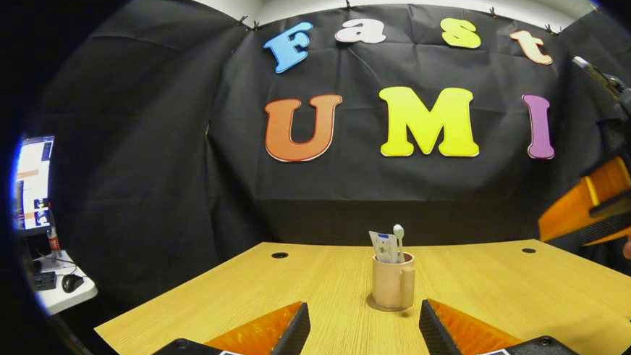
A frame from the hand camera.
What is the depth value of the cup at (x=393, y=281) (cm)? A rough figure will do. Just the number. 33
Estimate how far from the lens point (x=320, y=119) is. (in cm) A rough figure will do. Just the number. 81
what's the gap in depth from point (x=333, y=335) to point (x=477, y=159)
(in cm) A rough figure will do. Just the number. 38
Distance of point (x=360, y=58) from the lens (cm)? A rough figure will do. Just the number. 80
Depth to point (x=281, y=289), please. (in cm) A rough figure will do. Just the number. 42
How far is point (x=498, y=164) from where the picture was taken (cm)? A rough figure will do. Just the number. 61
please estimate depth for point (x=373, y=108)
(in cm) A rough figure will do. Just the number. 76
